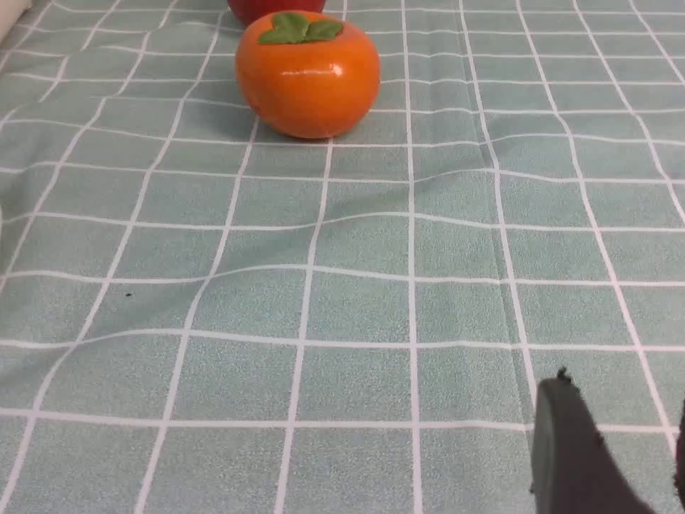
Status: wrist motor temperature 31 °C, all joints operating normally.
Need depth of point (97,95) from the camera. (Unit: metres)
0.433
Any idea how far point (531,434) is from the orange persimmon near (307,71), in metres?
0.222
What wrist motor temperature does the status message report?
The reported wrist motor temperature is 31 °C.
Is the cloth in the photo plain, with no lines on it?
No, the cloth has a pattern of white lines.
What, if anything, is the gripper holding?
Nothing
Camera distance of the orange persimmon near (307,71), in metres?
0.354
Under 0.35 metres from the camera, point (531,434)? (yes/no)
yes
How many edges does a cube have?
A cube has twelve edges.
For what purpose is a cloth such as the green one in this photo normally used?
Covering a table
